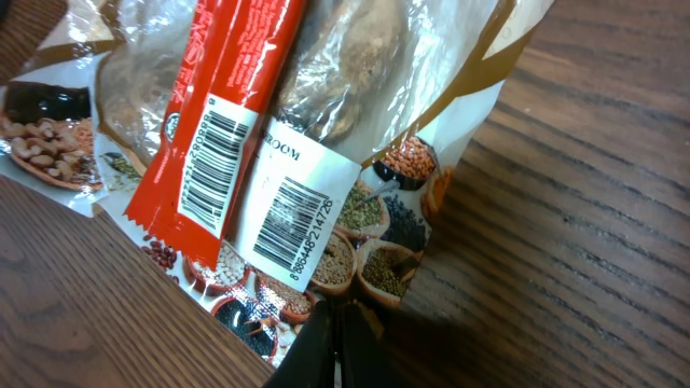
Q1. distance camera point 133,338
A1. Somewhere near 13.6cm.

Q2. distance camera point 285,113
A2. Somewhere near 8.9cm.

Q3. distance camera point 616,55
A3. Somewhere near 8.6cm.

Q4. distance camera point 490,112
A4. Somewhere near 9.6cm.

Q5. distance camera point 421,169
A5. Somewhere near 9.2cm.

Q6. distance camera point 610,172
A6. Somewhere near 8.3cm.

